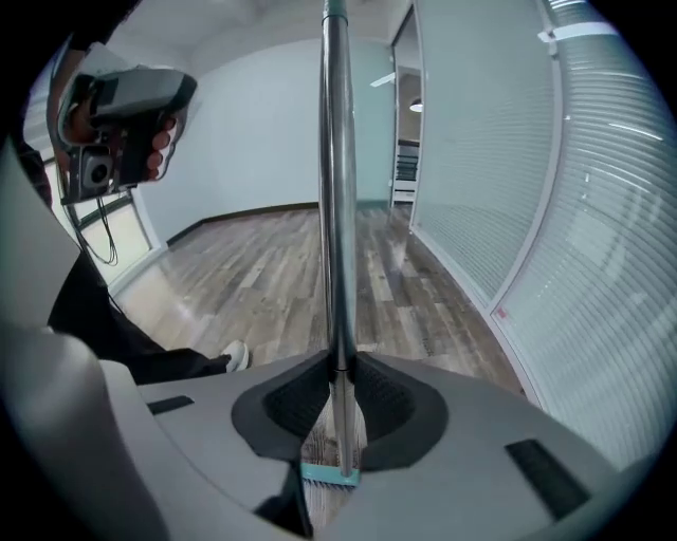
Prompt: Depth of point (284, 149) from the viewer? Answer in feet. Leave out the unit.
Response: 5.9

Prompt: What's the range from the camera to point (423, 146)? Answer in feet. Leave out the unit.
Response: 3.3

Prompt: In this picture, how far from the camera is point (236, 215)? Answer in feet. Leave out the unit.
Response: 7.5

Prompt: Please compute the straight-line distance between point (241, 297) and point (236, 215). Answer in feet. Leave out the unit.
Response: 7.2

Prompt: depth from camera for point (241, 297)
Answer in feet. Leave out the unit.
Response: 2.7

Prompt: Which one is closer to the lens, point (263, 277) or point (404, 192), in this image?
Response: point (263, 277)

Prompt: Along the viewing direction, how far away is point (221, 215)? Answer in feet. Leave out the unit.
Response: 7.5

